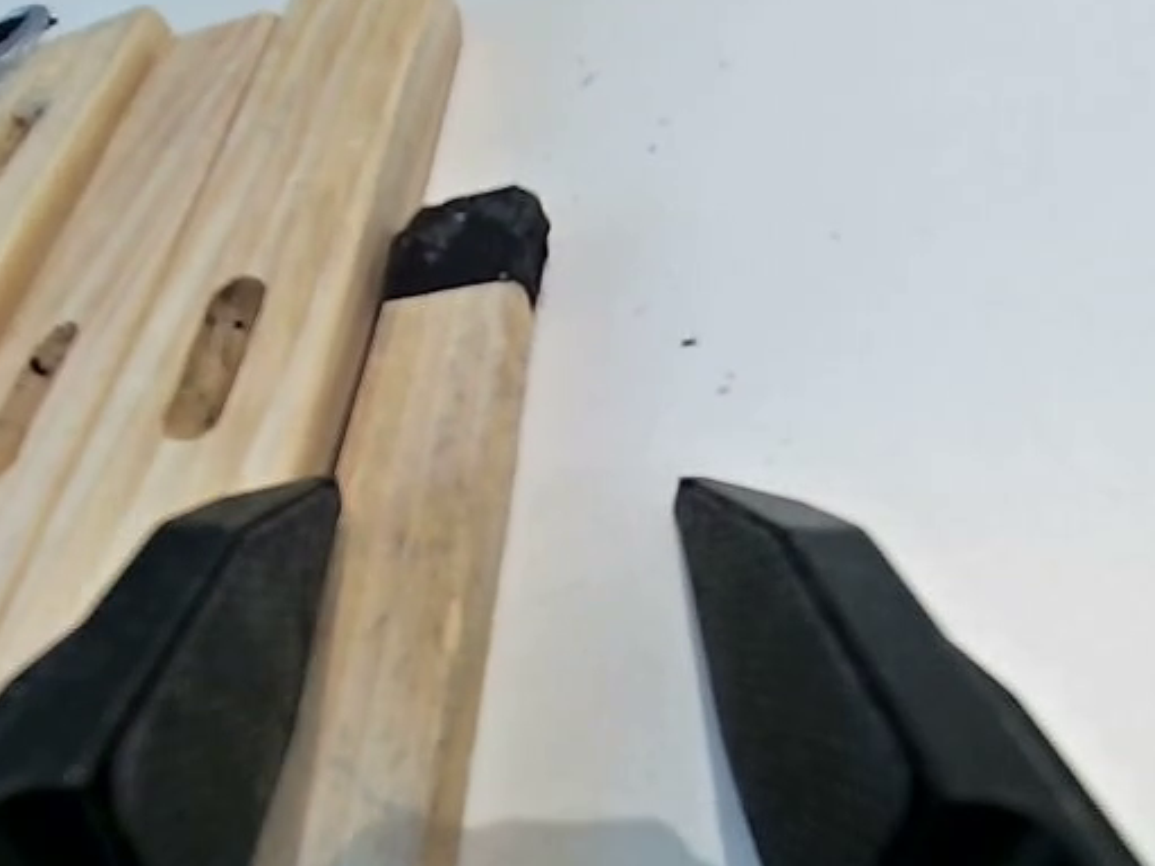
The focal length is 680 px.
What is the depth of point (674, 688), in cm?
8.8
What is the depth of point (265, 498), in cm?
8.7
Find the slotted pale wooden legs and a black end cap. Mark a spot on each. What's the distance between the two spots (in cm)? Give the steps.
Slotted pale wooden legs: at (211, 328), depth ≈ 11.8 cm
Black end cap: at (471, 245), depth ≈ 12.2 cm
Offset across the image ≈ 4.7 cm
Depth offset = 12.2 - 11.8 = 0.4 cm
Straight-line distance = √(offset across the image² + depth offset²) = √(4.7² + 0.4²) = 4.7 cm
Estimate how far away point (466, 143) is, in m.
0.156
